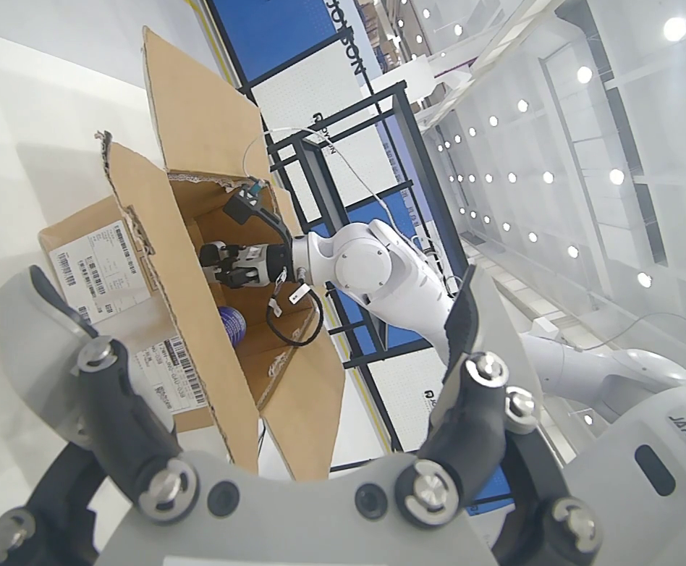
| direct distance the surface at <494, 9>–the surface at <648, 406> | 5.7m |
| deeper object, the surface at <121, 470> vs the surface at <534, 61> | The surface at <534, 61> |
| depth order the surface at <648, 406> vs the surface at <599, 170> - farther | The surface at <599, 170> |
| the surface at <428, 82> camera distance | 4.6m |
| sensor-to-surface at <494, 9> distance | 4.4m |
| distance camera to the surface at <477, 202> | 6.5m |
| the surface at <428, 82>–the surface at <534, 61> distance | 1.5m |
